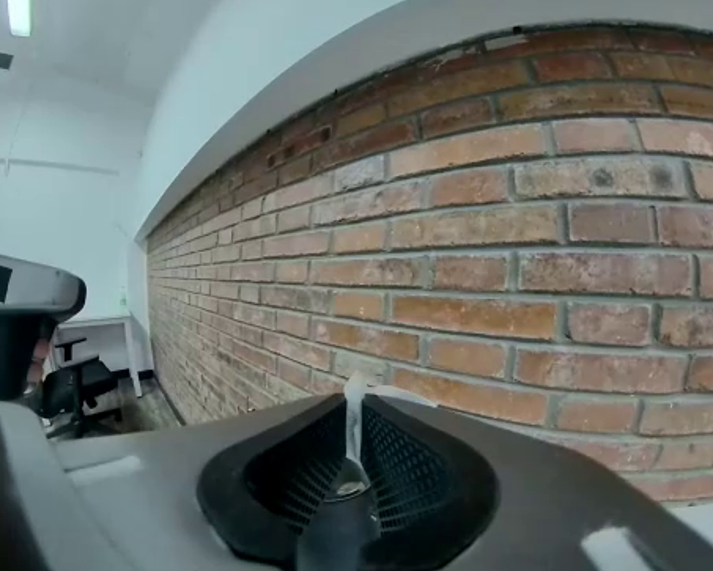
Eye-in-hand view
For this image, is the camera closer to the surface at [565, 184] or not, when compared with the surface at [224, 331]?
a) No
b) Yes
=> b) Yes
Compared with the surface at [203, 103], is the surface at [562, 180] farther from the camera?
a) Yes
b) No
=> b) No
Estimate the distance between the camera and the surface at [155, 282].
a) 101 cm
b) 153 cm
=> b) 153 cm
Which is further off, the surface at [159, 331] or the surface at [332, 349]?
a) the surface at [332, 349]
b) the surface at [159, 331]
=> b) the surface at [159, 331]
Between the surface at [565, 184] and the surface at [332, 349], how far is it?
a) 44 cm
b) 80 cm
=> a) 44 cm
